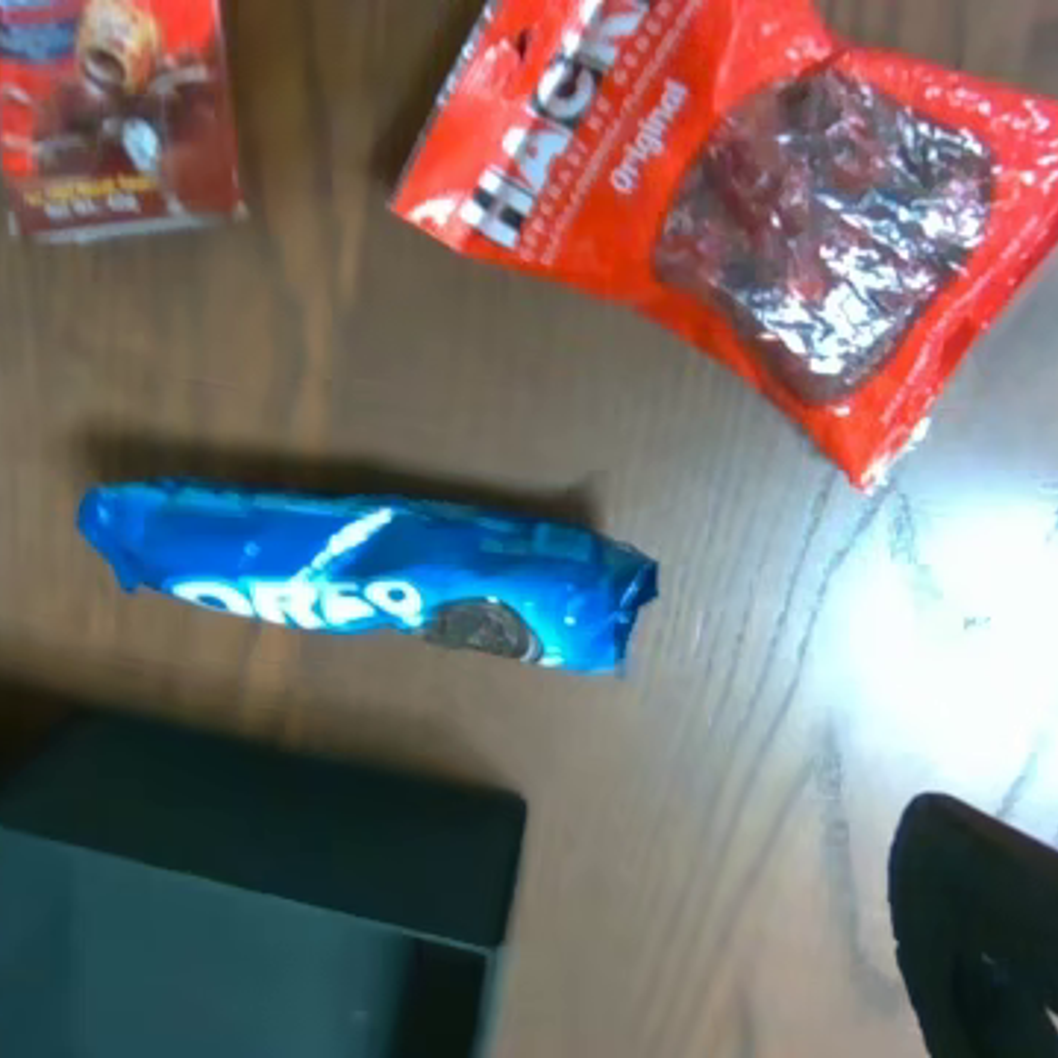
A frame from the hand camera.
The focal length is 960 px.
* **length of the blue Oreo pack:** 7 inches
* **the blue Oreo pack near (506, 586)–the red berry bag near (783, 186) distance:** 5 inches
